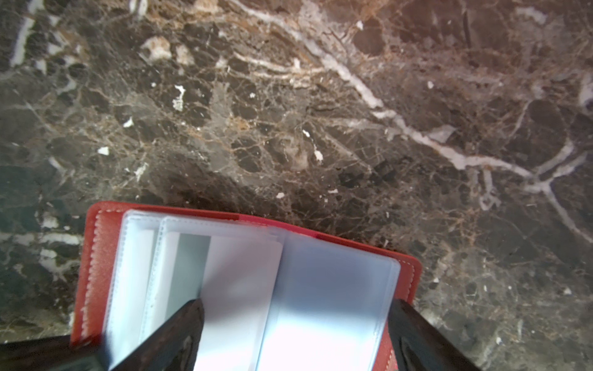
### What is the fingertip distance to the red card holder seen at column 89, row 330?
Approximately 83 millimeters

